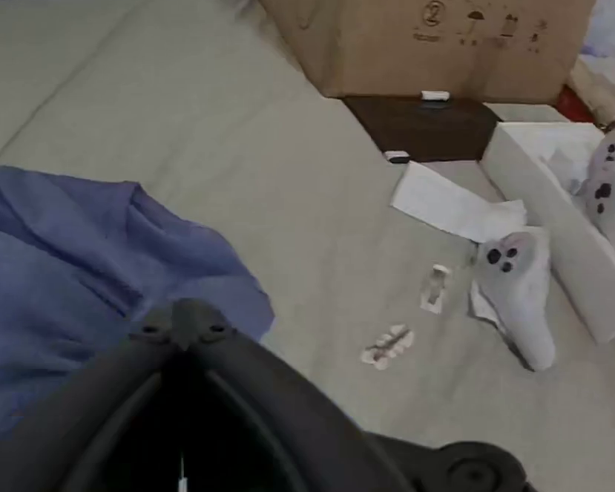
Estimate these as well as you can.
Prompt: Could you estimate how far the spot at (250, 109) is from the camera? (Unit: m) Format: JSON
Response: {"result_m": 0.529}

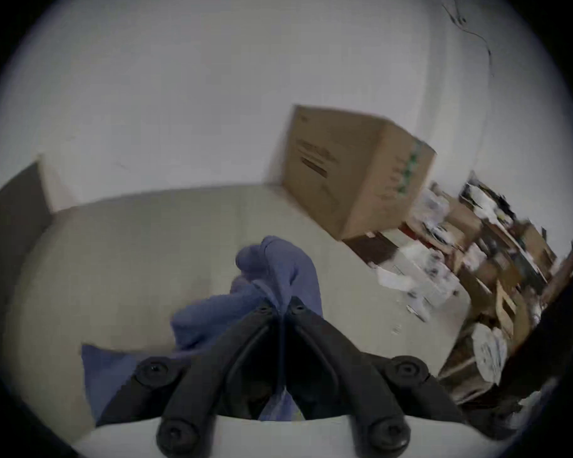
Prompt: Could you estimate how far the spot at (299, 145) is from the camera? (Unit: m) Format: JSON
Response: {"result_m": 0.869}

